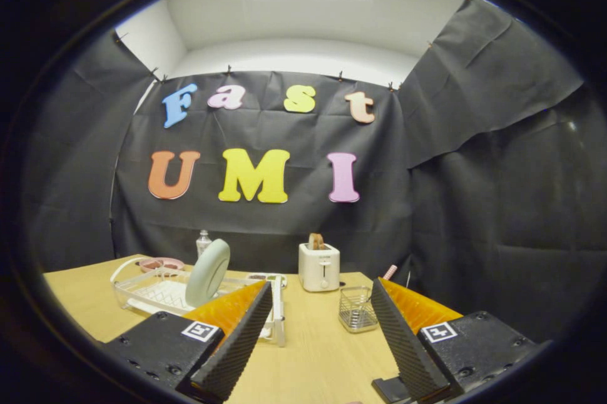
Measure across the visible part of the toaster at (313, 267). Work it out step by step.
Real span ≈ 13.8 cm
Endpoints: (298, 267), (339, 267)
Span in the image = 339 - 298 = 41 px
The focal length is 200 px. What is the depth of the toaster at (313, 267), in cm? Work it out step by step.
Distance = focal length × real span / span in the image = 200 × 13.8 / 41 = 67.3 cm
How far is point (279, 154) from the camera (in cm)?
103.4
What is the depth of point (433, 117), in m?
0.85
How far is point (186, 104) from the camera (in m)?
0.90
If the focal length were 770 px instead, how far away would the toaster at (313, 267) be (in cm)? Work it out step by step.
Distance = focal length × real span / span in the image = 770 × 13.8 / 41 = 259.2 cm
